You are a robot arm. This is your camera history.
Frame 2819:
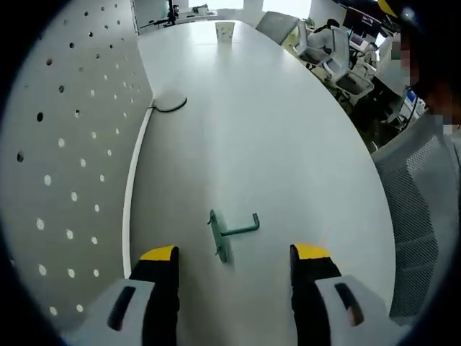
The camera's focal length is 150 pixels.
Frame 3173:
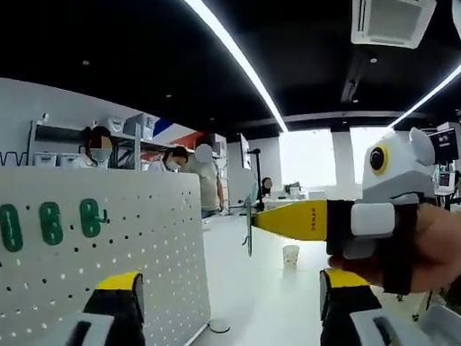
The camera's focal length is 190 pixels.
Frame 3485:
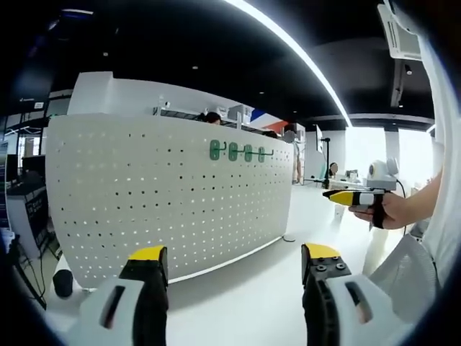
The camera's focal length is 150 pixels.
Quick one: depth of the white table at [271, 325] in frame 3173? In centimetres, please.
About 33.7 cm
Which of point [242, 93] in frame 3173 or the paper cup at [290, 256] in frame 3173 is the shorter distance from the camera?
The paper cup at [290, 256] in frame 3173
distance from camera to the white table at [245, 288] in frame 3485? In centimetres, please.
About 28.9 cm
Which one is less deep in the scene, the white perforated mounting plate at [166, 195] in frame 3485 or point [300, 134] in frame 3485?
The white perforated mounting plate at [166, 195] in frame 3485
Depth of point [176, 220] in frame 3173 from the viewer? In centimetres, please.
About 31.7 cm
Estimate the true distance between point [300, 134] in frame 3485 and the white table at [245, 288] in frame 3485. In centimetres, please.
About 515.1 cm
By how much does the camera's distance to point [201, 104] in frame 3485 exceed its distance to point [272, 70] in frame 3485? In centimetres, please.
About 54.6 cm
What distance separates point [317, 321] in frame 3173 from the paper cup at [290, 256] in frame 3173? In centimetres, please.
About 34.8 cm
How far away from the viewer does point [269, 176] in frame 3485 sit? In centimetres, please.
About 46.1 cm
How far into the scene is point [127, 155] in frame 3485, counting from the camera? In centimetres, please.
About 21.8 cm
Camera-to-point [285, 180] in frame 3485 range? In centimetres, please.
About 52.4 cm
